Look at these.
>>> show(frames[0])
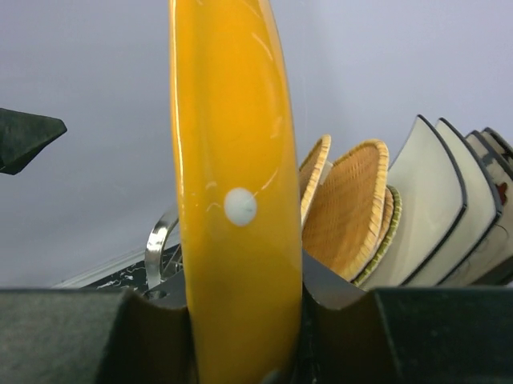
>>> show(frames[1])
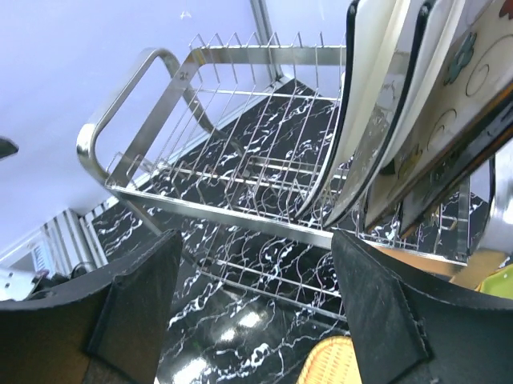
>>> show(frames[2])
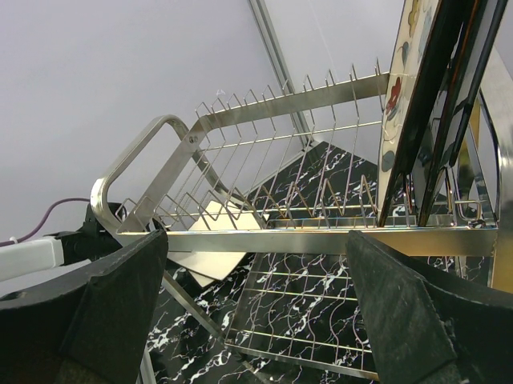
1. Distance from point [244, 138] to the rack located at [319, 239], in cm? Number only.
74.2
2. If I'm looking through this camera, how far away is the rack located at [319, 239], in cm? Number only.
24.9
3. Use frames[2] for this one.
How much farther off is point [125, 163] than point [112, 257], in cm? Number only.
27.7
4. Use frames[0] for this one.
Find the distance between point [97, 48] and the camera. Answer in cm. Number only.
61.5
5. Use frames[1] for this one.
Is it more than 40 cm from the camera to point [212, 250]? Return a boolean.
True
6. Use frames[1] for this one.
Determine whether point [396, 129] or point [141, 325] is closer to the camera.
point [141, 325]
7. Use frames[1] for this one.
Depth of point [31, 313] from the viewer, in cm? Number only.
5.2
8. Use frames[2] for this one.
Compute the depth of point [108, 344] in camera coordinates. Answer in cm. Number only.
9.1
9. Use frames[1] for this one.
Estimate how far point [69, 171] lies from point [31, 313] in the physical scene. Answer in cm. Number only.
88.1
